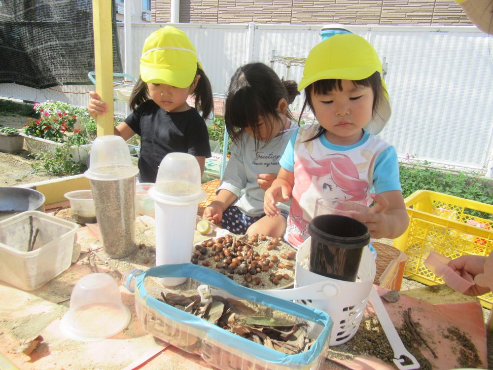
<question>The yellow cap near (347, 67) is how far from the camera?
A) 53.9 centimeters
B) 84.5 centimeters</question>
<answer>B)</answer>
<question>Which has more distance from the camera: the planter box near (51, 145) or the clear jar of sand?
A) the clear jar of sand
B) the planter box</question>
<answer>B)</answer>
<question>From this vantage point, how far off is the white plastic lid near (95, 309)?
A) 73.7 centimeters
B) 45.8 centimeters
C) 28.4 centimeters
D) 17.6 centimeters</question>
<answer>A)</answer>
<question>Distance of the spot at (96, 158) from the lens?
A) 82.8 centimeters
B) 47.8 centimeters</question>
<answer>A)</answer>
